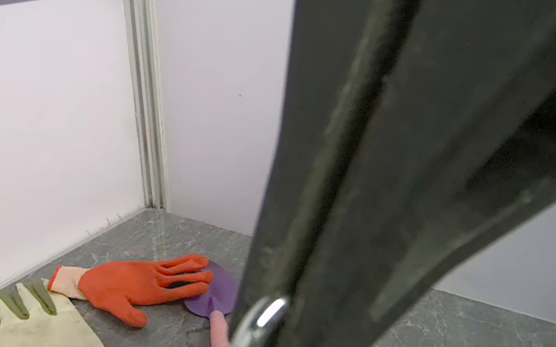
If I'm looking through this camera, how far away is the surface at (203,277) in cm? -> 59
Is the surface at (33,51) more distant from the camera than 30 centimeters? (Y/N) -> Y
How far into the scene is the surface at (164,299), counting from the camera in cm? -> 57
I'd like the distance from the camera to the surface at (152,226). I need it in cm. -> 79
